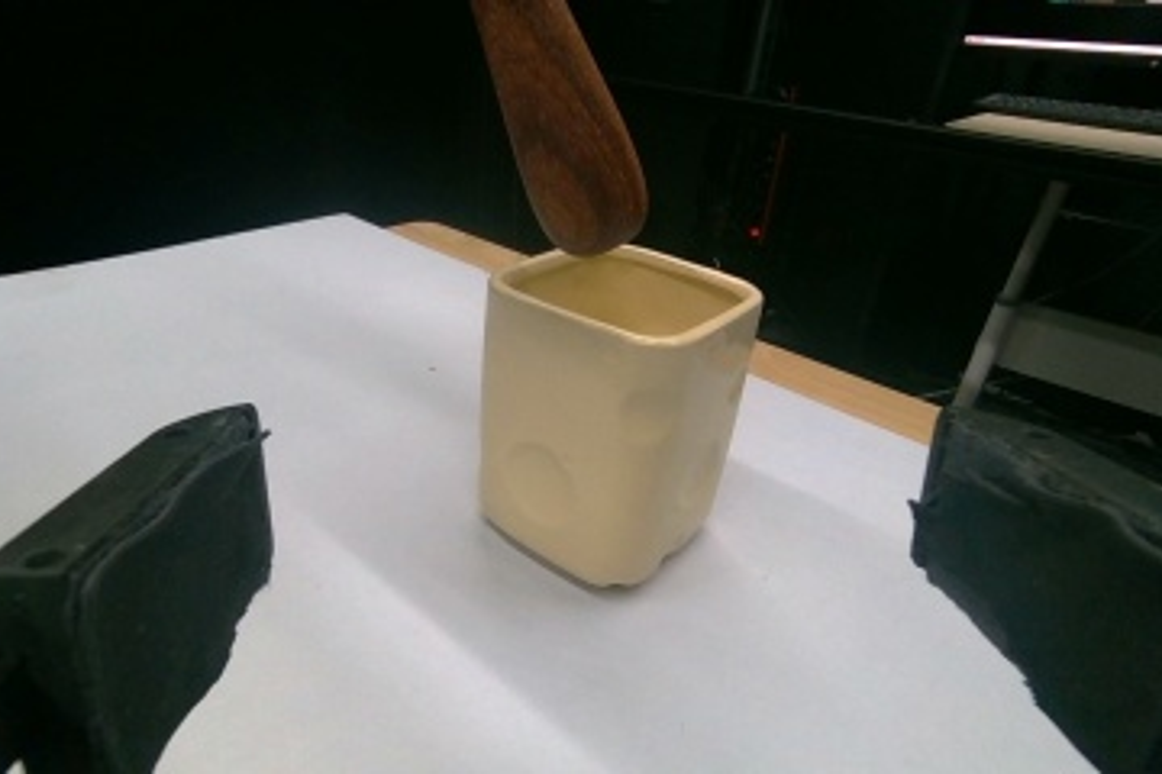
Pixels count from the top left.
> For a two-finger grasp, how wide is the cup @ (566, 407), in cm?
approximately 9.5 cm
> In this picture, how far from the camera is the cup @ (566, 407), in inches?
approximately 9.3 in
